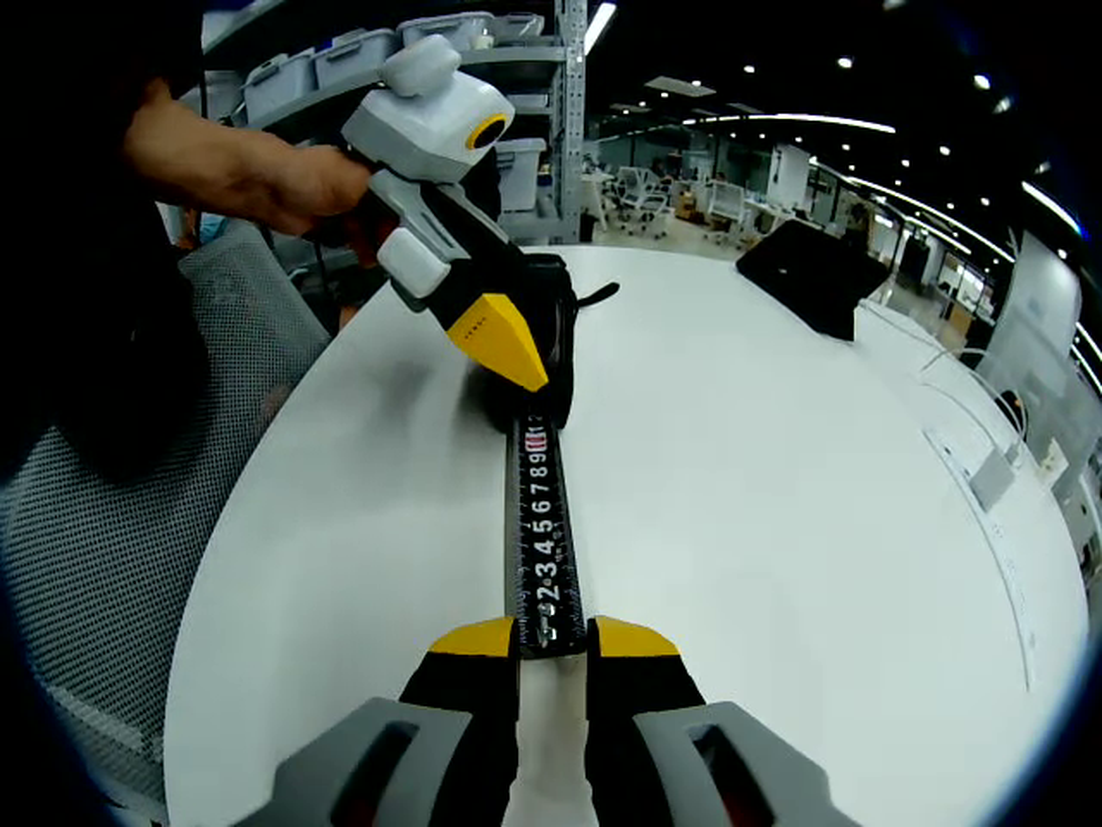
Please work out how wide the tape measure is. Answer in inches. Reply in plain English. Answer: The span of the tape measure from edge to edge is 1.0 inches.
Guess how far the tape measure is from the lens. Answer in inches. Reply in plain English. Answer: Measured from the camera, the tape measure is 4.4 inches away.
